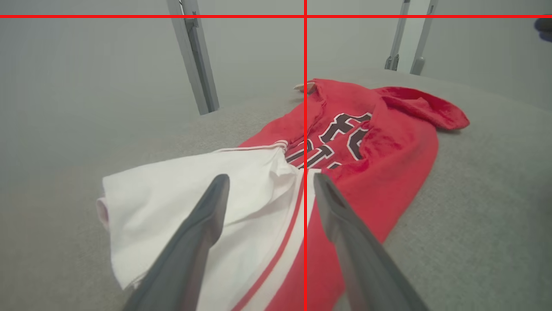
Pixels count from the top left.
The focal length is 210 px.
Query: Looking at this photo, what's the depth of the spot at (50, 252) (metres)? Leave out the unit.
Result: 0.152
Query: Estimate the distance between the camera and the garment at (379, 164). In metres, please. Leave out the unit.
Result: 0.186
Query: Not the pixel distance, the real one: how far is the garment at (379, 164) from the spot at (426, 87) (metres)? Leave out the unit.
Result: 0.313
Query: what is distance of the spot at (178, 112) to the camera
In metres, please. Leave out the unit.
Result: 0.594
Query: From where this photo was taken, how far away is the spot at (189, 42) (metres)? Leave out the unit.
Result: 0.534
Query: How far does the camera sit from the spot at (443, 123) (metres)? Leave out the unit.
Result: 0.249
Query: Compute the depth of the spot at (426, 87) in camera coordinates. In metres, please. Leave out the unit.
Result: 0.388
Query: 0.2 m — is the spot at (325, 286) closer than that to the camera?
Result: Yes
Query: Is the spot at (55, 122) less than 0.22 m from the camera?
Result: No
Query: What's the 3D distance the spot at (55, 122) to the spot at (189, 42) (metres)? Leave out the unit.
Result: 0.351
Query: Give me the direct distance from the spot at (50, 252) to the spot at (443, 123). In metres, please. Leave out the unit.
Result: 0.405
